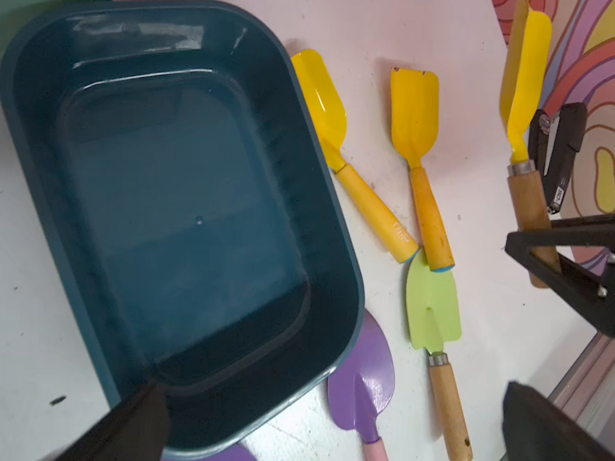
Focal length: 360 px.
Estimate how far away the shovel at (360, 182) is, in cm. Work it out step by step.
True size: about 20.0 cm
Edge pixels: (295, 55), (402, 262)
Apparent size = sqrt((402 - 295)^2 + (262 - 55)^2) = 233 px
Distance = focal length * true size / apparent size = 360 * 20.0 / 233 = 30.9 cm
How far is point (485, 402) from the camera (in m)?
0.40
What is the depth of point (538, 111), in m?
0.53
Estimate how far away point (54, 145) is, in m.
0.23
